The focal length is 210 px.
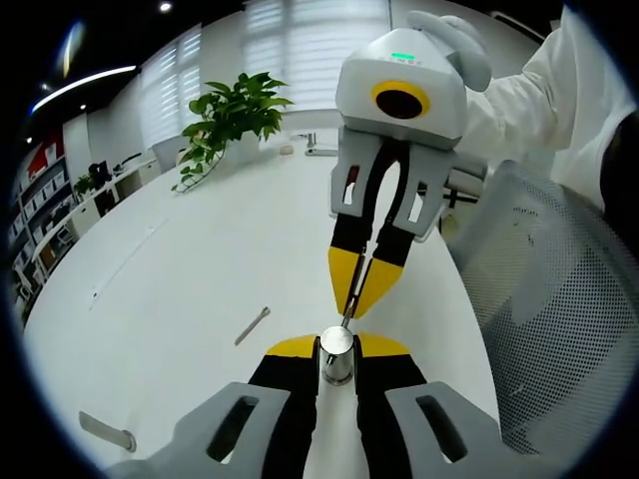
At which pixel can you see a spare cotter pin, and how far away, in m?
(253, 325), 0.188 m

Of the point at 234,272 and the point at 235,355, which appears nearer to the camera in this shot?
the point at 235,355

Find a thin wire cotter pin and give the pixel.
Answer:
[347,317]

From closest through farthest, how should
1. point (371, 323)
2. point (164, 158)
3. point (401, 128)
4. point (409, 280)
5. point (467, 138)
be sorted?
point (401, 128) < point (467, 138) < point (371, 323) < point (409, 280) < point (164, 158)

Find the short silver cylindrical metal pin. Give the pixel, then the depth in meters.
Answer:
(337, 365), 0.121 meters

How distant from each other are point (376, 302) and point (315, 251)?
11.1 cm

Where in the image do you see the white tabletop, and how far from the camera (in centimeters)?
[200, 269], 25.2 centimeters

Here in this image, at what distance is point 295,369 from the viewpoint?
0.074 m

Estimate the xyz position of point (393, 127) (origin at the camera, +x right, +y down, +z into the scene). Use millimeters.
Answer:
(36, -69, 107)

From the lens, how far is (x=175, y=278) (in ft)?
0.775

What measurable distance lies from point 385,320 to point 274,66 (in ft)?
8.351

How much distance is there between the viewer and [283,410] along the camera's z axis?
0.048 meters

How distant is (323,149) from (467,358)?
2.835ft

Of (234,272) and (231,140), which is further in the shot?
(231,140)

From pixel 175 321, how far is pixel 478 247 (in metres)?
0.392

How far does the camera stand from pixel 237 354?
6.35 inches

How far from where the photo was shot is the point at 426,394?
5.0 centimetres

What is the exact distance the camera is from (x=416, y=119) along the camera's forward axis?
0.294ft

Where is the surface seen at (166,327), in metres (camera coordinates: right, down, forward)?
(-0.192, 0.097, 0.172)

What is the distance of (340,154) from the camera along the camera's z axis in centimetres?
13.5

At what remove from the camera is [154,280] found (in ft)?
0.751
